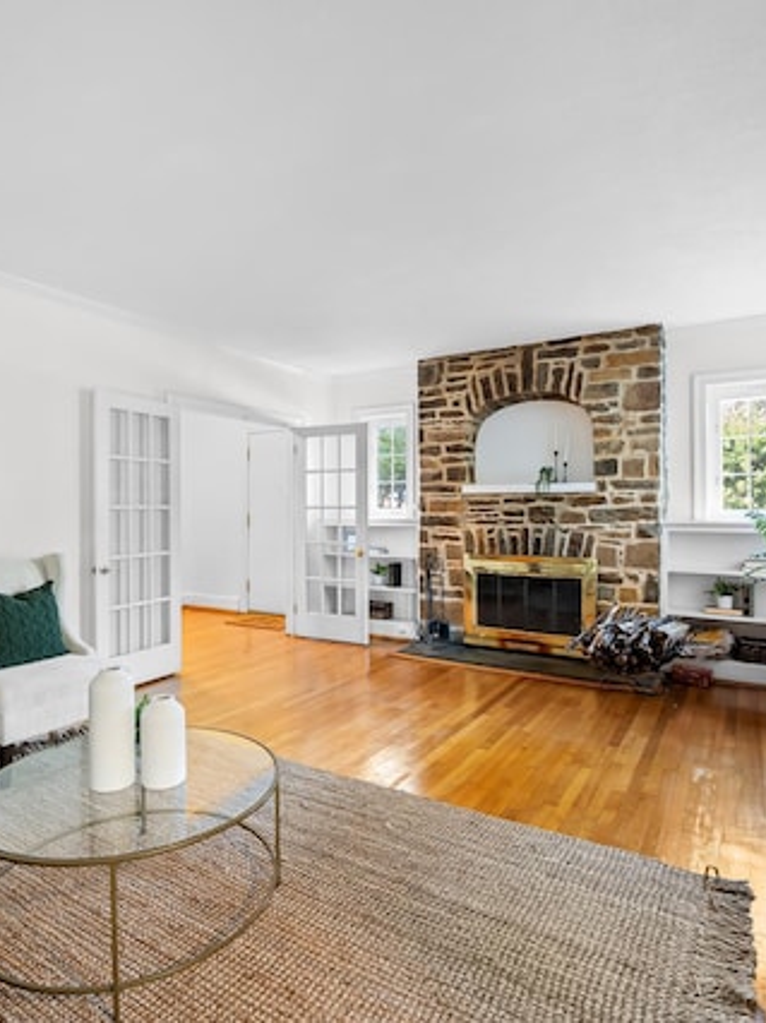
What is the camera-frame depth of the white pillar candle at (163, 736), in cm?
207.6
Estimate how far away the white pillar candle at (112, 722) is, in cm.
205.5
